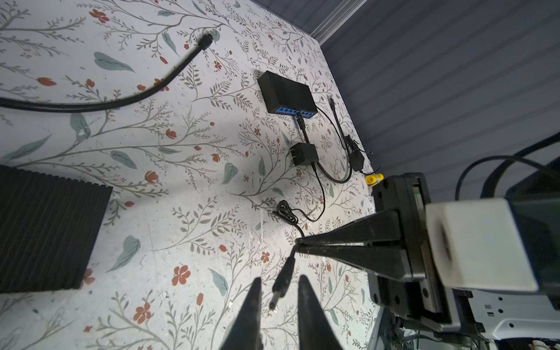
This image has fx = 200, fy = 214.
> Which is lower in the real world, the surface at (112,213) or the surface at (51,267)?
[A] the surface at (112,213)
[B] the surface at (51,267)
A
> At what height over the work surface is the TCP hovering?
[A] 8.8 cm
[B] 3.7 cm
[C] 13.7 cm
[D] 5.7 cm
C
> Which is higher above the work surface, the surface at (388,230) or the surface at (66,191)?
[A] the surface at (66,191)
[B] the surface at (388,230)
B
